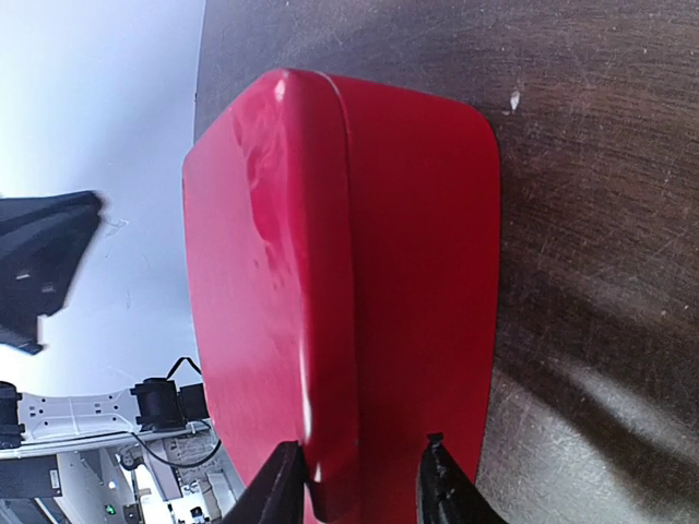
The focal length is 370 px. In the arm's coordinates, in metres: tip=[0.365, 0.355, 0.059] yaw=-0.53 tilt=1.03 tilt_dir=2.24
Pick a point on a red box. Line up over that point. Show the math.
Red box: at (360, 273)
Going straight down, the gripper lands at: (475, 407)
Error right in the picture ≈ 0.009 m (measured in the arm's xy plane; from this camera angle, the point appears left of the landing spot)
Error up in the picture ≈ 0.053 m
Picture right, in the arm's axes = (cos(yaw), sin(yaw)) = (cos(-0.53), sin(-0.53)) = (0.863, -0.506)
Picture up, in the arm's axes = (-sin(yaw), cos(yaw)) = (0.506, 0.863)
Move = error right × picture right + error up × picture up = 0.009 × (0.863, -0.506) + 0.053 × (0.506, 0.863) = (0.035, 0.041) m
Goal = tip + move = (0.365, 0.355) + (0.035, 0.041) = (0.400, 0.396) m
Distance to move = √(0.035² + 0.041²) = 0.054 m
Already lined up (within 0.02 m)? 0.054 ≥ 0.02, so no
